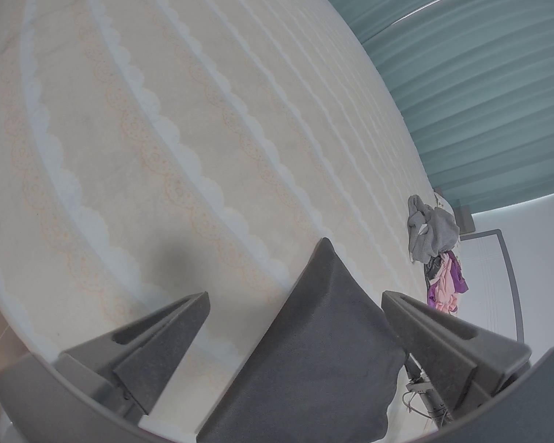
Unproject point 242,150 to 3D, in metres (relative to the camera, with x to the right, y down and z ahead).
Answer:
(-0.031, -0.062, 0.160)

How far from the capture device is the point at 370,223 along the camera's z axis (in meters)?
0.28

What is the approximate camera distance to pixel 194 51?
5.40 inches

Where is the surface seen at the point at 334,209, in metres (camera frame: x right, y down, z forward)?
(0.071, -0.014, 0.229)

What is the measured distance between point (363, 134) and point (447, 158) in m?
1.42

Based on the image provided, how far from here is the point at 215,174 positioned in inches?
5.58

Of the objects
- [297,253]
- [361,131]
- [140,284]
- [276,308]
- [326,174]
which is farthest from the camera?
[361,131]

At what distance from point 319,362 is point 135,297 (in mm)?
161

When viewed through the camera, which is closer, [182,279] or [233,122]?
[182,279]

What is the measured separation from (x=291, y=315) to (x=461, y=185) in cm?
185.7

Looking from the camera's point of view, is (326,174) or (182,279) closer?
(182,279)

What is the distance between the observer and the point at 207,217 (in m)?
0.13

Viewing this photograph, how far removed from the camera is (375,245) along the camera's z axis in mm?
286

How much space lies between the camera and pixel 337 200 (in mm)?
237

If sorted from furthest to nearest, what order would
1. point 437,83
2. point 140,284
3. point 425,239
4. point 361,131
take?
point 437,83
point 425,239
point 361,131
point 140,284

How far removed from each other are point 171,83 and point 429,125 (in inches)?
65.32

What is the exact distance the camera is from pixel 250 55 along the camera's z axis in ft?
0.60

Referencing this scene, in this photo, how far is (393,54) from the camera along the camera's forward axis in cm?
88.3

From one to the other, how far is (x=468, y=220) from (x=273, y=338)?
6.065 ft

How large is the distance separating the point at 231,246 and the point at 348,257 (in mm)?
156

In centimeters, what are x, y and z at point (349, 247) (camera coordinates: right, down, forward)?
(9.3, 3.6, 23.6)

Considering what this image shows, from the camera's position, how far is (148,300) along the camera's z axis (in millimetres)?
100

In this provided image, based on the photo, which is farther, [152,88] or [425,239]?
[425,239]
